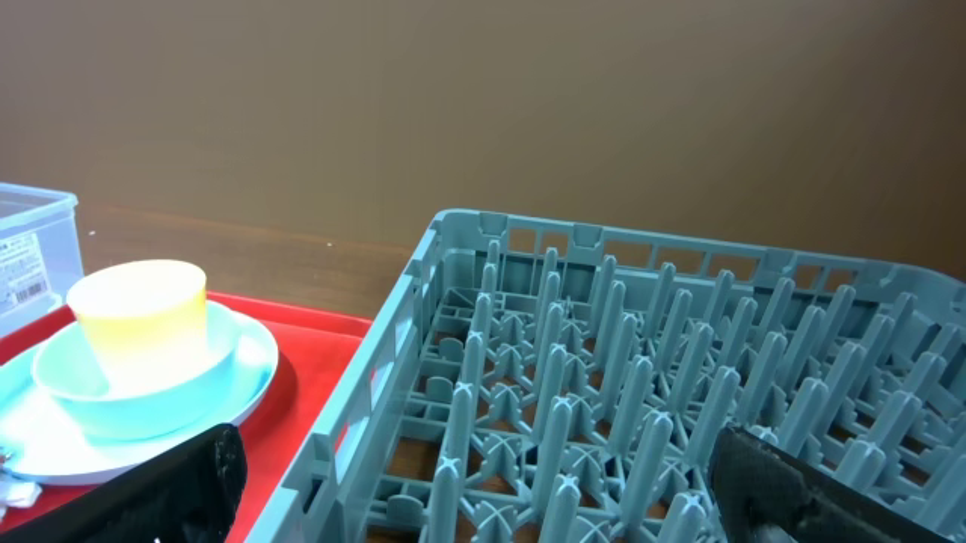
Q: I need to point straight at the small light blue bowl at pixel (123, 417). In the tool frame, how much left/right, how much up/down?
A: 21.4 centimetres left; 13.0 centimetres down
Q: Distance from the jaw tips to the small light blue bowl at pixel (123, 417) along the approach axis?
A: 15.4 centimetres
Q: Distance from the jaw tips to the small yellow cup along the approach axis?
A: 19.9 centimetres
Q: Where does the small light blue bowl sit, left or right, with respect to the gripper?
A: Left
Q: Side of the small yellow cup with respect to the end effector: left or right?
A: Left
